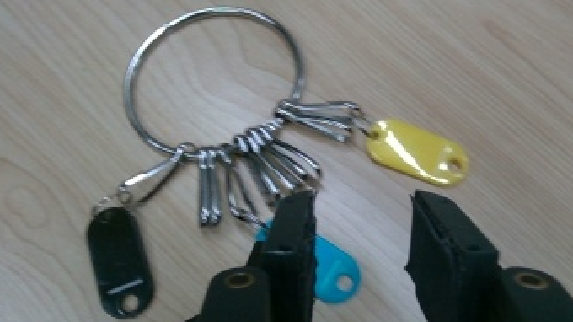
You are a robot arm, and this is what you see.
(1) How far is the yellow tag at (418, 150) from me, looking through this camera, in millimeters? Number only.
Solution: 168
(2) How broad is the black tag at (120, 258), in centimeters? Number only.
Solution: 2.2
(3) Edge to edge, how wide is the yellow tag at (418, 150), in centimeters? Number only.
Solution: 2.2
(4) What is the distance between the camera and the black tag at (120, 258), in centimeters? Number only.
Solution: 15.0
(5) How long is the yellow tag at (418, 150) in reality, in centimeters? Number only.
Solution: 5.2
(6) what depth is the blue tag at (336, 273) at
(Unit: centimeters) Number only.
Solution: 15.2
